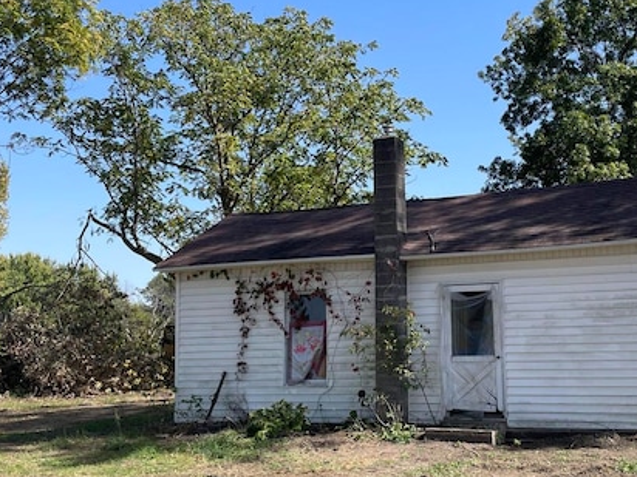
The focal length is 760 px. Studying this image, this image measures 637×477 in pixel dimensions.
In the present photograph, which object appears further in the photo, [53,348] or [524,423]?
[53,348]

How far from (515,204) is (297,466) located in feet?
21.6

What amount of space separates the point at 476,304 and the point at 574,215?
2173mm

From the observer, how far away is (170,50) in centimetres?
2530

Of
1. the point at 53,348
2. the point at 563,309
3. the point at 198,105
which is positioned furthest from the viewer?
the point at 198,105

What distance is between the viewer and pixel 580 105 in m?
23.9

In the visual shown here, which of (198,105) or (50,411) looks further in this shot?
(198,105)

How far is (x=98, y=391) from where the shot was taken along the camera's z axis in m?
21.9

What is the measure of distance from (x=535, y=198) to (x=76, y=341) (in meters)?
13.4

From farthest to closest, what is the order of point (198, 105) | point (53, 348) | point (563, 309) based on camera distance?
point (198, 105) → point (53, 348) → point (563, 309)

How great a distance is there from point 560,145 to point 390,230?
12.9m

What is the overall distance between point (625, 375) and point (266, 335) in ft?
19.6

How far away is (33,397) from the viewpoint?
69.9 feet

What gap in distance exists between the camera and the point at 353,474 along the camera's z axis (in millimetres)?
8759

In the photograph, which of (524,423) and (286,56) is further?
(286,56)

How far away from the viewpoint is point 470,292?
1204 centimetres

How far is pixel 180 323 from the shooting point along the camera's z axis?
555 inches

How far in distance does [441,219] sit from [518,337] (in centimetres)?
298

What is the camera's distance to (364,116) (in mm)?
26255

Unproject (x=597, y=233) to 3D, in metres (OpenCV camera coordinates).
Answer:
(4.11, -0.07, 10.96)

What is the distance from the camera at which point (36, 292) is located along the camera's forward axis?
2276cm

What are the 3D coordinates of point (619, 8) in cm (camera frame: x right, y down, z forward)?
(1006, -773, 2485)

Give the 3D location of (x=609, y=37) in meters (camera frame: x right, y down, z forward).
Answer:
(9.99, -6.91, 25.48)
